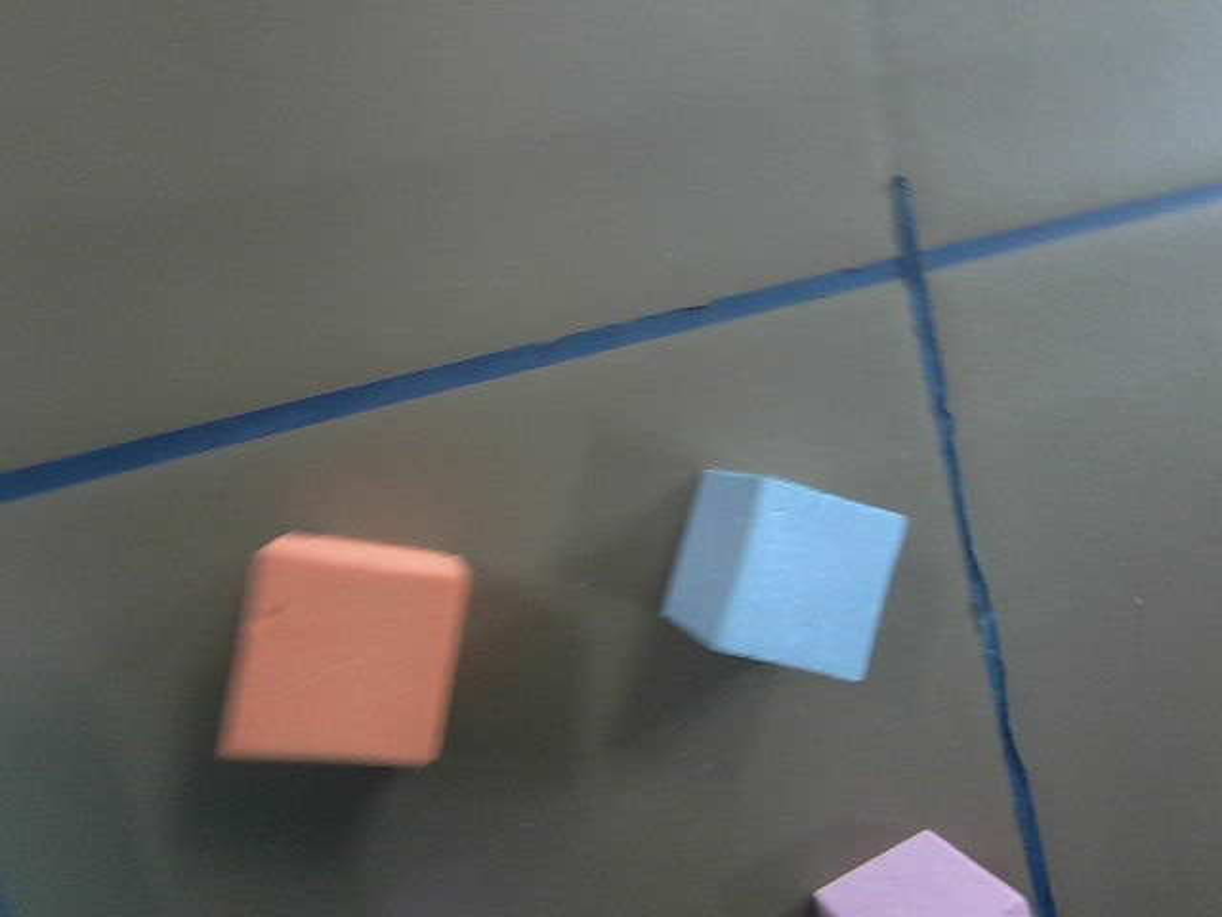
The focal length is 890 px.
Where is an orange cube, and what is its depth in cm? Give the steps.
Pixel: (350, 639)
Edge pixels: (240, 639), (453, 676)
Span in the image = √((453 - 240)² + (676 - 639)²) = 216 px
Real span ≈ 6.5 cm
Distance from the camera = focal length × real span / span in the image = 890 × 6.5 / 216 = 26.8 cm
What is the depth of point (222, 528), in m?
0.317
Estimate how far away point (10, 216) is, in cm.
29.7
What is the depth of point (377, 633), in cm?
27.5
